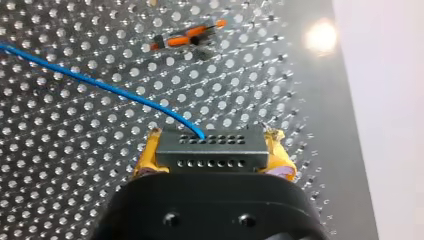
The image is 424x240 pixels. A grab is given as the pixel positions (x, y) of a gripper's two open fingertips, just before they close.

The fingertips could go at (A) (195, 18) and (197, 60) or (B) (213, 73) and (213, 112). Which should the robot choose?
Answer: A

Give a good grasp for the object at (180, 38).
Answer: [[189, 13], [201, 65]]

